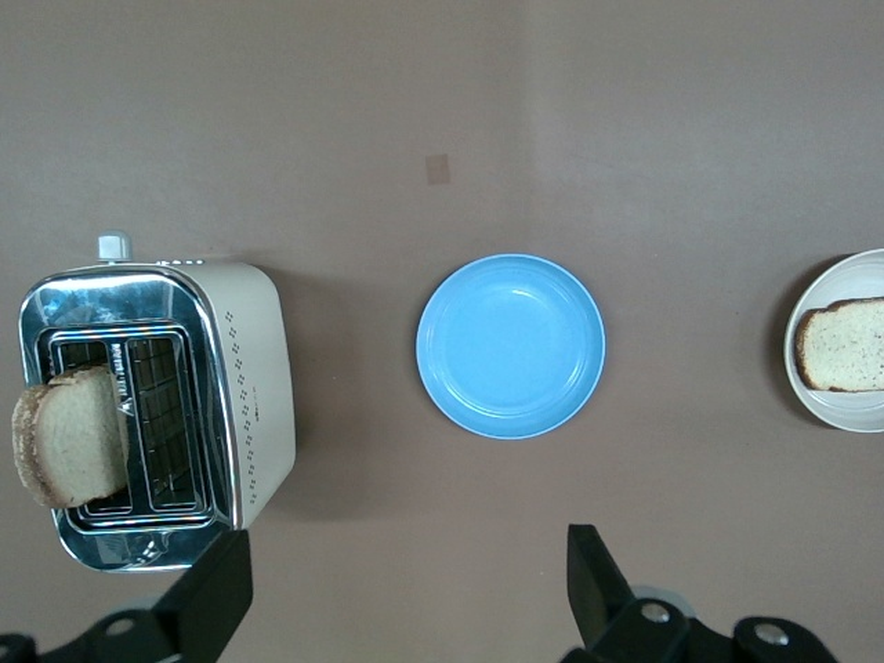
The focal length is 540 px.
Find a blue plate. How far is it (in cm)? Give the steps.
Position in the image: (511, 346)
Endpoints: (416, 347), (605, 347)
Apparent size = 605 − 416 = 189 px
True size ≈ 20.0 cm
Depth = focal length × true size / apparent size = 540 × 20.0 / 189 = 57.1 cm
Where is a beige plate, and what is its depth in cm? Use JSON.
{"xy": [812, 399], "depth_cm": 57.8}
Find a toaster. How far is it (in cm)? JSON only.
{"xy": [256, 386], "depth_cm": 47.3}
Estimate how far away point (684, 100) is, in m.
0.547
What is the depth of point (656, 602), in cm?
10.8
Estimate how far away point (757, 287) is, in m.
0.576
